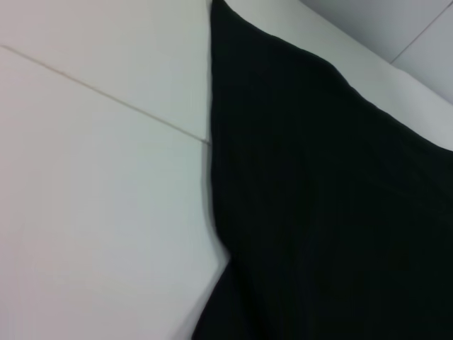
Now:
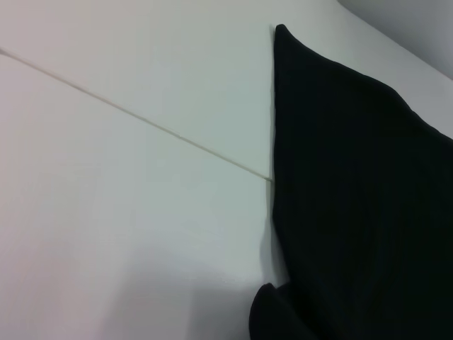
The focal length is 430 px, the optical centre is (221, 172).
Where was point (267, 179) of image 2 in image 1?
[204, 141]
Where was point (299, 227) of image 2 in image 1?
[237, 187]
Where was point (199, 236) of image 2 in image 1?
[125, 193]
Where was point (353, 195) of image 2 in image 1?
[293, 159]
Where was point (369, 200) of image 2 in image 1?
[309, 165]
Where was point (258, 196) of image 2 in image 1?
[193, 157]
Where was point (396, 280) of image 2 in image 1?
[336, 240]
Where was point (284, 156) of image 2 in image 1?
[221, 119]
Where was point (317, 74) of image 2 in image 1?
[256, 45]
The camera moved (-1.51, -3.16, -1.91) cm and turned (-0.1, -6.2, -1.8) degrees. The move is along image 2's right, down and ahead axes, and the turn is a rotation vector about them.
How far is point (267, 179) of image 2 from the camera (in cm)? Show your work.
In image 1: (204, 141)
Lens distortion: small
With the camera's turn undone = (204, 141) rotated by (0.1, 6.2, 1.8) degrees = (252, 140)
Parallax in y = 140 - 179 = -39 px
Pixels from centre = 140 - 172 = -32 px
Depth = (focal length * move down - pixels from centre * move ahead) / parallax = (430 * (-3.16) - (-32) * (-1.91)) / (-39) = (-1358.8 - 61.12) / (-39) = -1419.92 / (-39) = 36.4 cm
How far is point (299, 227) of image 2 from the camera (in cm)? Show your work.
In image 1: (237, 187)
Lens distortion: small
With the camera's turn undone = (237, 187) rotated by (0.1, 6.2, 1.8) degrees = (283, 188)
Parallax in y = 188 - 227 = -39 px
Pixels from centre = 188 - 172 = 16 px
Depth = (focal length * move down - pixels from centre * move ahead) / parallax = (430 * (-3.16) - 16 * (-1.91)) / (-39) = (-1358.8 - (-30.56)) / (-39) = -1328.24 / (-39) = 34.1 cm
